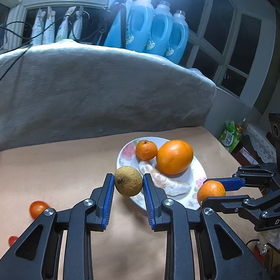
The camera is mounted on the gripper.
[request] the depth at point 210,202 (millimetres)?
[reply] 111
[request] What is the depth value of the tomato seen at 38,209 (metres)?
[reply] 0.113
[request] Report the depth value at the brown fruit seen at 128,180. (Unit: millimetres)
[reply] 109
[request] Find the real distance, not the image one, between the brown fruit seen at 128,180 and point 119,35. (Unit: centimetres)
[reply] 47.5
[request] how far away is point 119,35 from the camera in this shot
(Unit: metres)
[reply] 0.353
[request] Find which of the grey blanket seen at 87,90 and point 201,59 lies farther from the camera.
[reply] point 201,59
